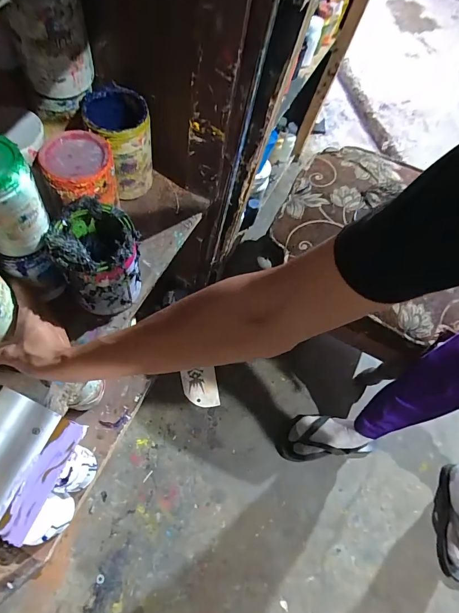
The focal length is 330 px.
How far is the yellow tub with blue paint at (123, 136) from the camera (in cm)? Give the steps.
Opposite edges: (98, 88), (148, 191)
True size: about 19.0 cm
Size in the image = sqrt((148 - 98)^2 + (191 - 88)^2) = 114 px
Distance = focal length * true size / size in the image = 330 * 19.0 / 114 = 55.0 cm
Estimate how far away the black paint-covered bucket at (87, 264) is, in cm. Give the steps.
Opposite edges: (92, 197), (93, 314)
True size: about 17.0 cm
Size in the image = sqrt((93 - 92)^2 + (314 - 197)^2) = 117 px
Distance = focal length * true size / size in the image = 330 * 17.0 / 117 = 47.9 cm
